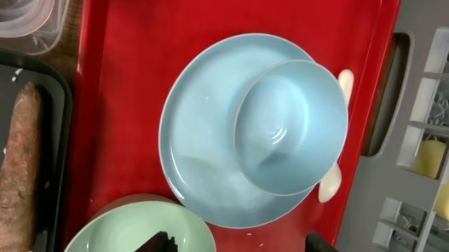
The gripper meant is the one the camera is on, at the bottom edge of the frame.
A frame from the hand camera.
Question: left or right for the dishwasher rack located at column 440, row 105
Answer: Hmm, right.

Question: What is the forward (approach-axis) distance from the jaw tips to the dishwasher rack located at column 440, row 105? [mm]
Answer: About 206 mm, forward only.

